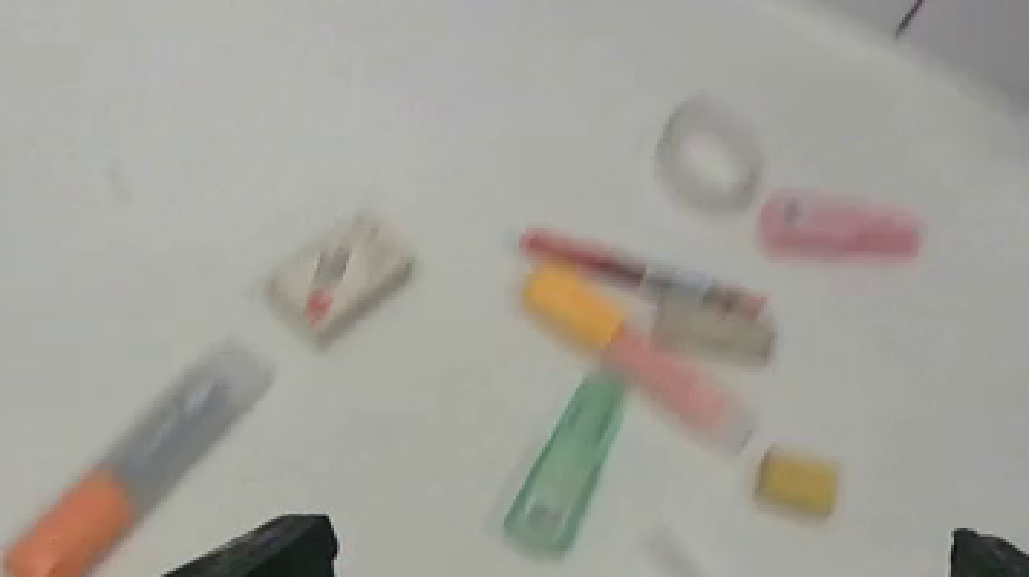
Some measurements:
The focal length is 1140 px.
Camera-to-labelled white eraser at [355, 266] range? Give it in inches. Roughly 18.3 inches.
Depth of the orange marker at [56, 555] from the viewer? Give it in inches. Roughly 15.3 inches.
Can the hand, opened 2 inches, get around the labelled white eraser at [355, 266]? Yes
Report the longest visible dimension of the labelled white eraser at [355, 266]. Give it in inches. It measures roughly 2.2 inches.
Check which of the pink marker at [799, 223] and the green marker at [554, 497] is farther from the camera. It's the pink marker.
